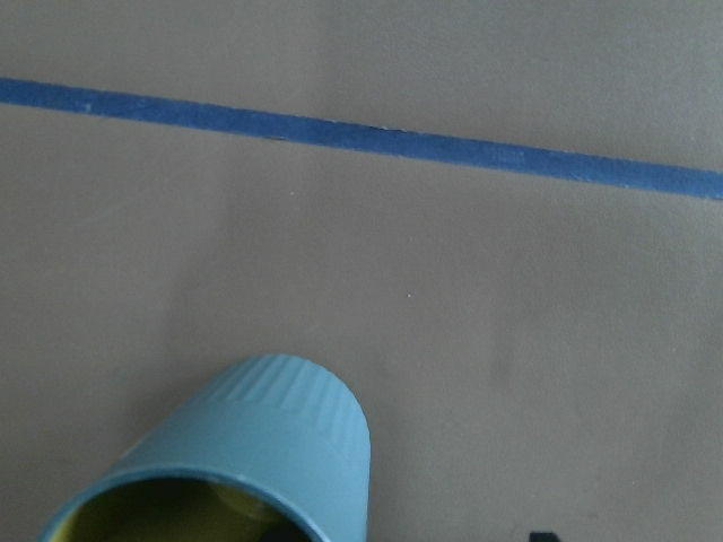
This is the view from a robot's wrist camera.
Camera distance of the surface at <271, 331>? About 21.4 centimetres.
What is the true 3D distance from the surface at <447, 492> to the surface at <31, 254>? About 20.0 centimetres.
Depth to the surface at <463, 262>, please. About 20.6 centimetres.
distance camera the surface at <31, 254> About 21.7 centimetres.
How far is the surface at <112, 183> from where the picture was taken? About 21.0 centimetres.
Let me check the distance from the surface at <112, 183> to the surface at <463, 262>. About 14.4 centimetres.
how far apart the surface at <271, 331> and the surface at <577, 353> About 12.3 centimetres.
